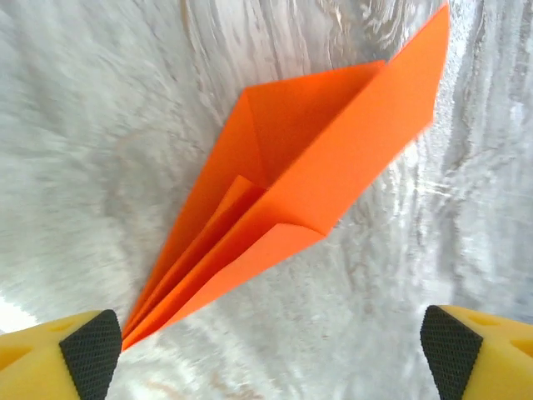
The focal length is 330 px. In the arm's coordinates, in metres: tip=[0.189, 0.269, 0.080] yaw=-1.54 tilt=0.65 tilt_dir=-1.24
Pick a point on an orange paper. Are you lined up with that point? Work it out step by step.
Orange paper: at (225, 233)
Where the gripper would land if it went straight down: (185, 252)
Gap right in the picture ~ 0.018 m
Gap up in the picture ~ 0.004 m
Picture right, in the arm's axes = (cos(yaw), sin(yaw)) = (cos(-1.54), sin(-1.54)) = (0.031, -1.000)
Picture up, in the arm's axes = (-sin(yaw), cos(yaw)) = (1.000, 0.031)
Move = gap right * picture right + gap up * picture up = 0.018 * (0.031, -1.000) + 0.004 * (1.000, 0.031) = (0.005, -0.018) m
New position = tip + move = (0.189, 0.269) + (0.005, -0.018) = (0.194, 0.251) m
Length of the move = sqrt(0.005**2 + (-0.018)**2) = 0.019 m
Lined up (within 0.02 m)? 0.019 < 0.02, so yes
